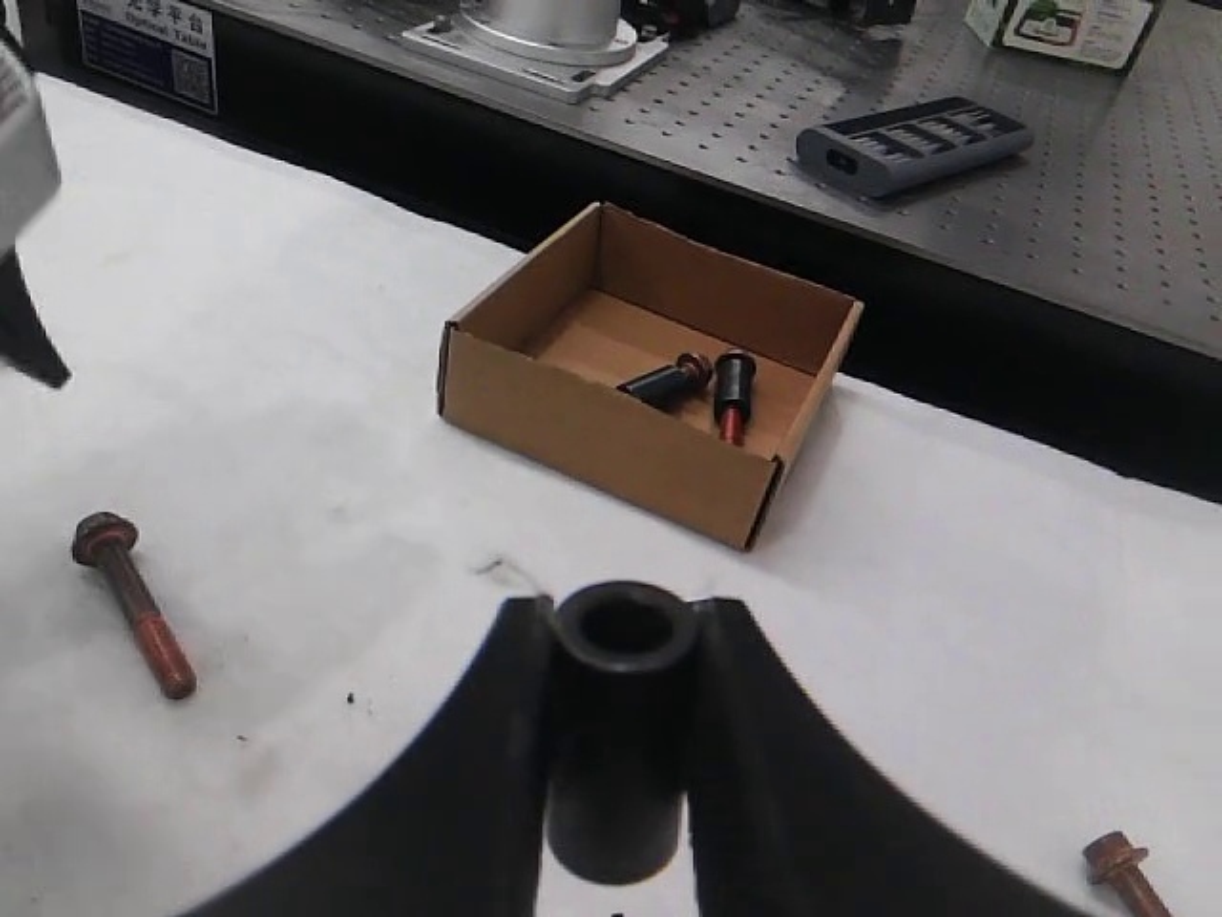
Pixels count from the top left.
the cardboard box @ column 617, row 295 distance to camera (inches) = 20.6
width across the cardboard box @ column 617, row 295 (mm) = 152
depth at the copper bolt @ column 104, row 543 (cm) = 31.6
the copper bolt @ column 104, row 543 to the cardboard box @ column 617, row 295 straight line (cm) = 29.1
